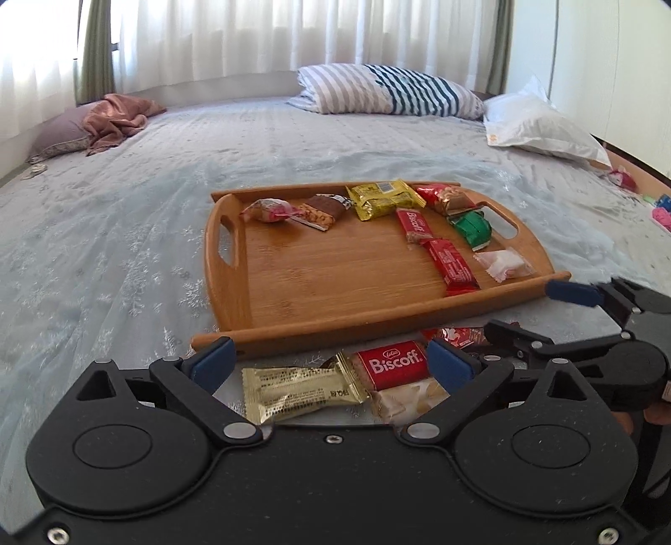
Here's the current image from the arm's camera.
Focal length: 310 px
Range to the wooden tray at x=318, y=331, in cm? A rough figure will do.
21 cm

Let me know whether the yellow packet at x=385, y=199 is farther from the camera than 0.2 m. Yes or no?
Yes

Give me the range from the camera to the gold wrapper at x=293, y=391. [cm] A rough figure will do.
18 cm

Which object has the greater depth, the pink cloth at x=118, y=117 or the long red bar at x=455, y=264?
The pink cloth

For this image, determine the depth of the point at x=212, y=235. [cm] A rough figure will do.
27 cm

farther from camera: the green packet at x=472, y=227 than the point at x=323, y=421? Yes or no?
Yes

